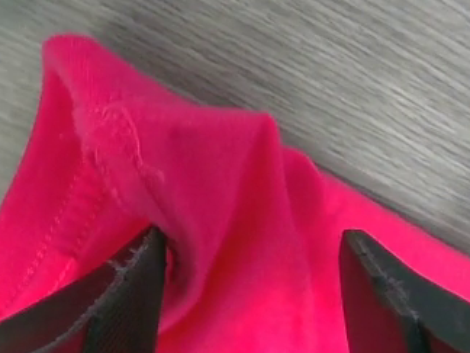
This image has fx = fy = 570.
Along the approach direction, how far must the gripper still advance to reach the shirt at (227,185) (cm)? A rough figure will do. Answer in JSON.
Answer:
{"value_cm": 2}
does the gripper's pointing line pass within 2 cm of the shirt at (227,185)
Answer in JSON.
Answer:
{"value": true}
